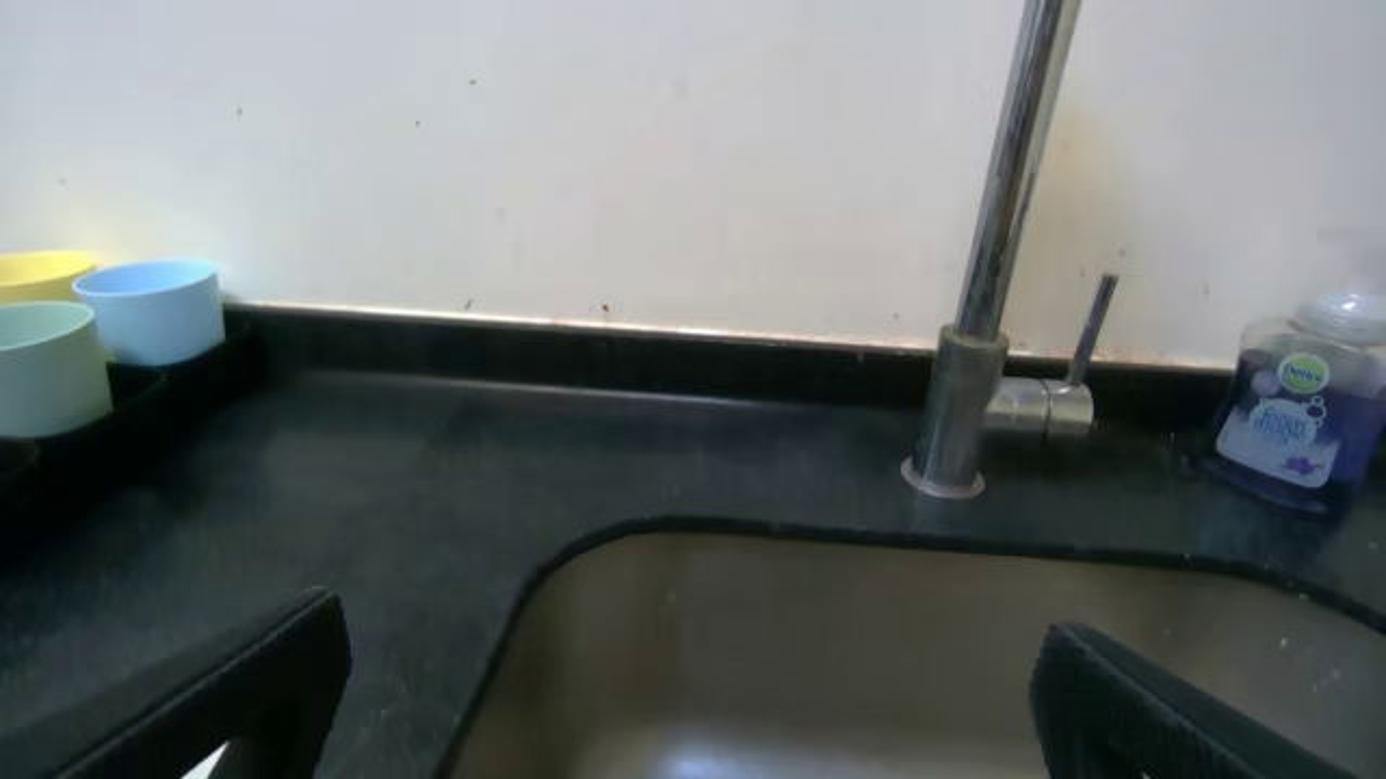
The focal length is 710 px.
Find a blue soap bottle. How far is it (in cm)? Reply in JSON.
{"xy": [1300, 401], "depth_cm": 42.3}
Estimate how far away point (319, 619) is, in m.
0.091
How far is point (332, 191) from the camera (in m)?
0.480
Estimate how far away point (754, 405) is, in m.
0.507
